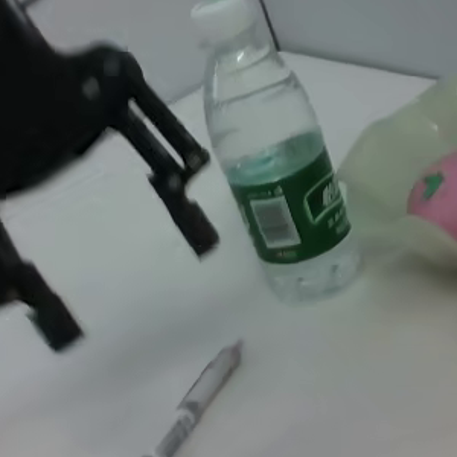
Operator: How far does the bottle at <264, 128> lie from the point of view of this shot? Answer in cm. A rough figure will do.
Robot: 49 cm
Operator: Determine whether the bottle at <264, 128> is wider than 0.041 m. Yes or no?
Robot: Yes
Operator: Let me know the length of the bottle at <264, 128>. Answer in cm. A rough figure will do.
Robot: 18 cm
